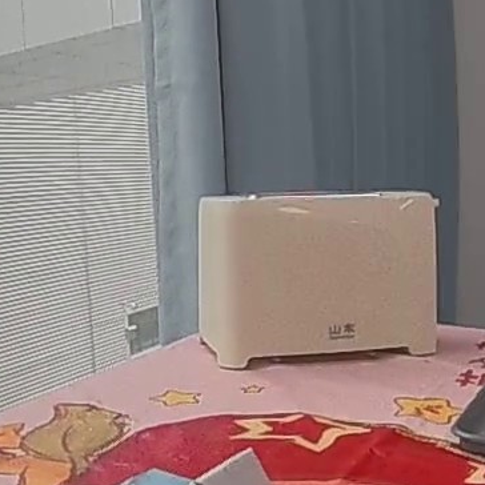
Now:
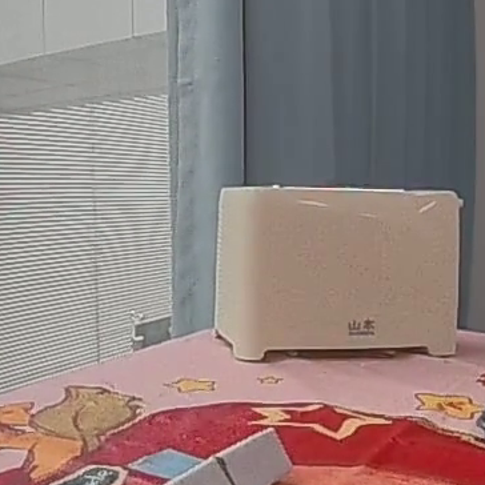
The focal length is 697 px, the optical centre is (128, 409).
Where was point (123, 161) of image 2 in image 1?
[107, 151]
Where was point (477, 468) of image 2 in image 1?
[451, 477]
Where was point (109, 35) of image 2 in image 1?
[88, 26]
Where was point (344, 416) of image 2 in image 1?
[324, 426]
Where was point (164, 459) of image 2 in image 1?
[149, 479]
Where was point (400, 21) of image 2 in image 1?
[377, 9]
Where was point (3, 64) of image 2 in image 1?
out of view
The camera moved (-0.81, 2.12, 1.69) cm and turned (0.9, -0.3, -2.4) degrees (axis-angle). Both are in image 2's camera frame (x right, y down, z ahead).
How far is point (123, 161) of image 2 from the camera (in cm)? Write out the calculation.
Match in image 1: (107, 151)
Lens distortion: too large to triangulate
Depth ≈ 122.0 cm
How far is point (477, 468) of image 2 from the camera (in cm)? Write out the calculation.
Match in image 1: (451, 477)
Lens distortion: too large to triangulate
Depth ≈ 37.9 cm
